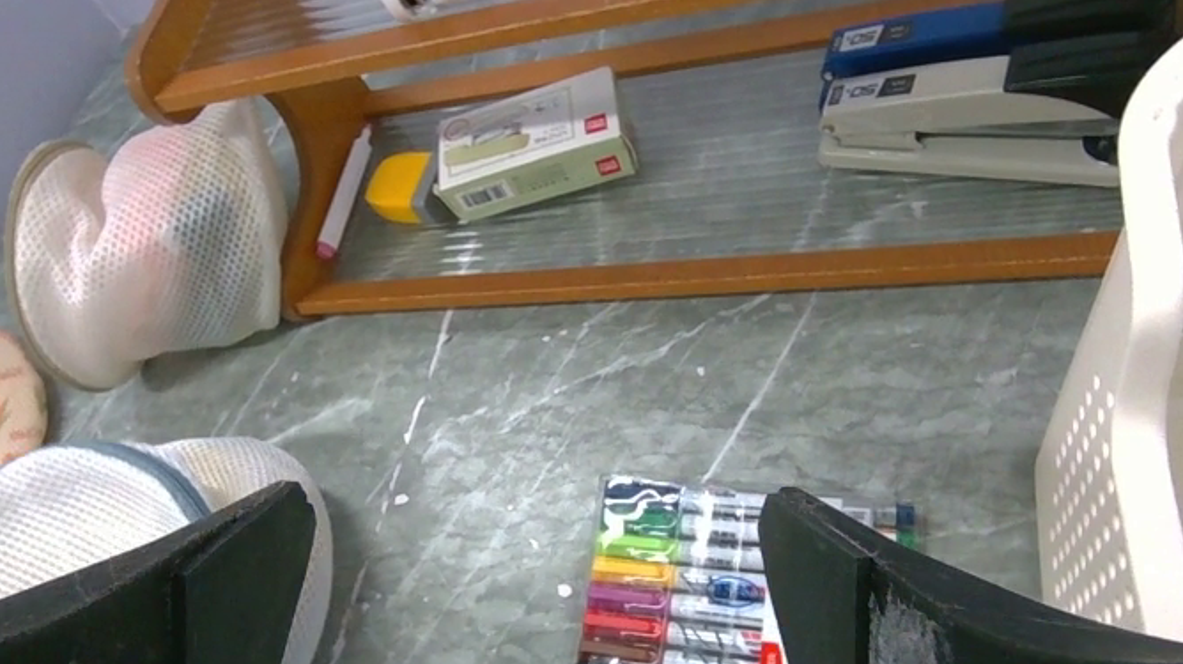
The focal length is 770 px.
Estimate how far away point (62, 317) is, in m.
0.428
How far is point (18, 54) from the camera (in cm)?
72.6
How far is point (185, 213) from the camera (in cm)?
42.0
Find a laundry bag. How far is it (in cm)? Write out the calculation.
Position in the image: (144, 229)
Edge pixels: (8, 282), (286, 218)
Size in the image = sqrt((286 - 8)^2 + (282 - 218)^2) = 285 px
Real size ≈ 15.1 cm
Depth = focal length * real size / size in the image = 770 * 15.1 / 285 = 40.8 cm
